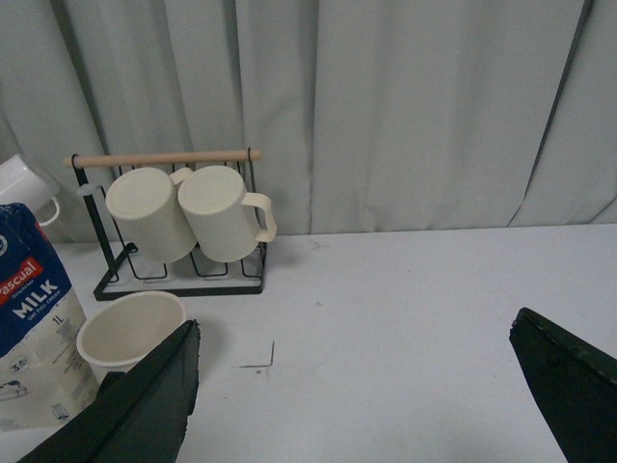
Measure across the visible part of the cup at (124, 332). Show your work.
Physical size ≈ 9.3 cm
Edges: (86, 360), (176, 297)
Size in pixels = √((176 − 86)² + (360 − 297)²) = 110 px
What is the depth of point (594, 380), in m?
0.072
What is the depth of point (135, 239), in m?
0.450
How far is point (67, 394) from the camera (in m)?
0.339
